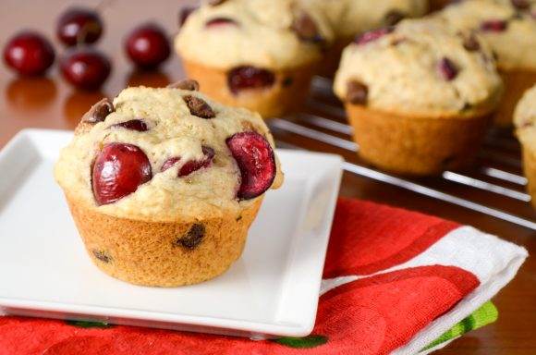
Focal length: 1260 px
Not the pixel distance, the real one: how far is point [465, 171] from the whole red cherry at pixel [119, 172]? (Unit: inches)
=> 7.9 inches.
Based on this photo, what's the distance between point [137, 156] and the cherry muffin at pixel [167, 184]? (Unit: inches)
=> 0.5 inches.
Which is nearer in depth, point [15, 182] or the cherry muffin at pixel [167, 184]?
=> The cherry muffin at pixel [167, 184].
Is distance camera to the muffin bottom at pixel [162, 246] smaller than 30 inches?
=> Yes.
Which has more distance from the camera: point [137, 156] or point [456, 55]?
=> Point [456, 55].
